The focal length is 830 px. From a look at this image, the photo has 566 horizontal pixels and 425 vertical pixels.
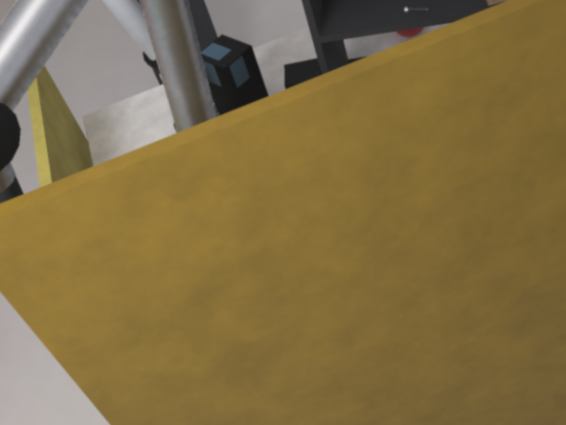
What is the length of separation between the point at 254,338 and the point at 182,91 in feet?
1.110

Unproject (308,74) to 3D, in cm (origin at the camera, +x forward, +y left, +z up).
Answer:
(156.2, -4.9, 26.1)

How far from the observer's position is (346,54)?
162.7cm

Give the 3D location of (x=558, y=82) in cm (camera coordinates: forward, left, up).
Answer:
(89.3, -30.0, 14.2)

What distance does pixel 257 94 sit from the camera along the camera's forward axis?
149.9cm

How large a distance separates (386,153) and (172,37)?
338mm

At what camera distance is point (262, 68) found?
1.715 m

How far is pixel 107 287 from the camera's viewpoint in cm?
89.9

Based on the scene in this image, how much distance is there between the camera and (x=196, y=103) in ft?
3.664

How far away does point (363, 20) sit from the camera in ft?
4.406

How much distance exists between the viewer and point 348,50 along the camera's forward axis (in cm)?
168.5

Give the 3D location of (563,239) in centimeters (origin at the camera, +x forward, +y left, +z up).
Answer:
(108.7, -37.1, -3.5)

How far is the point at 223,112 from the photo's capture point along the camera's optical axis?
1.538 metres

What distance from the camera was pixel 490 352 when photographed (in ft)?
4.005

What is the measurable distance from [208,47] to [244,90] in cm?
10.0
